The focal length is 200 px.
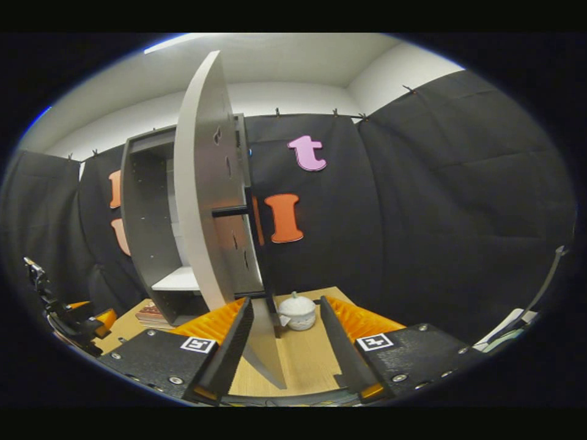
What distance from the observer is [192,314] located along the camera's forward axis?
618 mm

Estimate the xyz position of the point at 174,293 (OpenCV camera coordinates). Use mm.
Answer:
(-484, 339, 633)

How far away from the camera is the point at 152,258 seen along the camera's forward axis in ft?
1.749

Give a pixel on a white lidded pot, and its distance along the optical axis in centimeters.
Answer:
(297, 311), 57.4 centimeters

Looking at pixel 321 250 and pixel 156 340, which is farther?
pixel 321 250

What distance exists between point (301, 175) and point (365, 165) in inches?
13.22

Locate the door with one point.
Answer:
(202, 202)

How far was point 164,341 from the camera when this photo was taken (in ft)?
0.198

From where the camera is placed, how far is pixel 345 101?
164.1cm

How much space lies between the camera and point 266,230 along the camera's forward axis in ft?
2.809

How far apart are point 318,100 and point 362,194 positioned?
129.8 cm

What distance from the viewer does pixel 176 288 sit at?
0.495 meters

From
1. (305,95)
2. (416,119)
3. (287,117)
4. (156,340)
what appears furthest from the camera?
(305,95)

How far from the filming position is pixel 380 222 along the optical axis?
91.0cm

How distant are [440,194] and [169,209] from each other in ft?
3.747

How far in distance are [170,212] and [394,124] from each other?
111.9 cm

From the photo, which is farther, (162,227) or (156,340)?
(162,227)

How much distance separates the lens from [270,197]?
2.785 feet

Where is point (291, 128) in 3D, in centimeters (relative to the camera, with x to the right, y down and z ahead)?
(-0.2, -51.3, 86.4)
